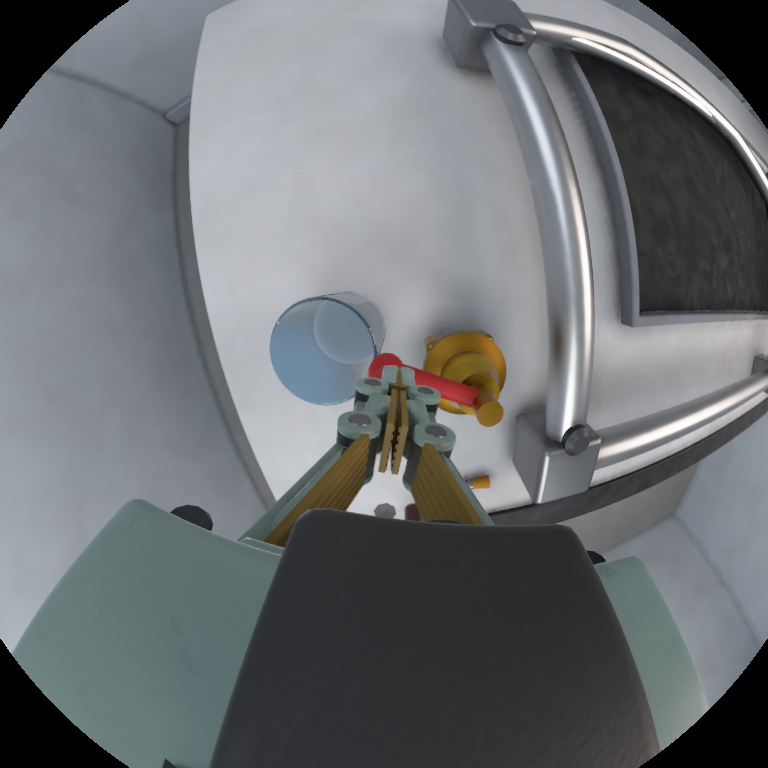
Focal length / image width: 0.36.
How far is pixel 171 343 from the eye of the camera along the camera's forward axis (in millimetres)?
1135

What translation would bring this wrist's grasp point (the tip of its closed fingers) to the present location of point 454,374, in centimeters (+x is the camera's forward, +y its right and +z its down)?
(9.2, 6.9, -1.9)

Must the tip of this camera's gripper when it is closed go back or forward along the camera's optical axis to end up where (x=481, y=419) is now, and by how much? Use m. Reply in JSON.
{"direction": "forward", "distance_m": 0.034}

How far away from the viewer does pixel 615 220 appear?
282mm

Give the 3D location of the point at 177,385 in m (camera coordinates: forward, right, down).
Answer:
(1.161, -1.068, 0.008)

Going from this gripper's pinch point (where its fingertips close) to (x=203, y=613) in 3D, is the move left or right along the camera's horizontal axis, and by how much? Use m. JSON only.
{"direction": "left", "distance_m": 0.034}

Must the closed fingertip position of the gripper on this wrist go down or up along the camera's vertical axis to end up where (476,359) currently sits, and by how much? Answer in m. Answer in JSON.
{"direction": "up", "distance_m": 0.036}

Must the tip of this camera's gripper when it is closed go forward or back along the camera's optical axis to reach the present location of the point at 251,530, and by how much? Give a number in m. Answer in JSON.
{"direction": "back", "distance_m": 0.134}

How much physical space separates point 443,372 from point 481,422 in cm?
9.2

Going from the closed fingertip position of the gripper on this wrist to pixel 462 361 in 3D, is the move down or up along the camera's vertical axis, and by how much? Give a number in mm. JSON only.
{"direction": "up", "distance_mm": 33}

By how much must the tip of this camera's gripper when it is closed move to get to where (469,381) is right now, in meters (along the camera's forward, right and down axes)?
(0.069, 0.078, -0.011)

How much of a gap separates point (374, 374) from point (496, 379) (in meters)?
0.15

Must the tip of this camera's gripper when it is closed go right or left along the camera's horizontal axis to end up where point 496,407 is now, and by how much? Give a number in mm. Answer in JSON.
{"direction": "right", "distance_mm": 92}

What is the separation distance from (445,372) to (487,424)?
0.09 meters

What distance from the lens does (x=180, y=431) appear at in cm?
113.8

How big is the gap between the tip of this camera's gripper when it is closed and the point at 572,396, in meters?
0.25

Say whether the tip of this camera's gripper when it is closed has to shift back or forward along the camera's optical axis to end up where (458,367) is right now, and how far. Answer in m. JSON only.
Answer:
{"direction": "forward", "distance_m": 0.091}

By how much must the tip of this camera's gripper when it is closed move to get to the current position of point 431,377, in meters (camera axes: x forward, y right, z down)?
(0.048, 0.035, -0.015)

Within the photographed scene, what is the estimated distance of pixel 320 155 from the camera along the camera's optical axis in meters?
0.31

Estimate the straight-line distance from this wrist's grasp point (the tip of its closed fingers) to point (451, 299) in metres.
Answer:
0.23
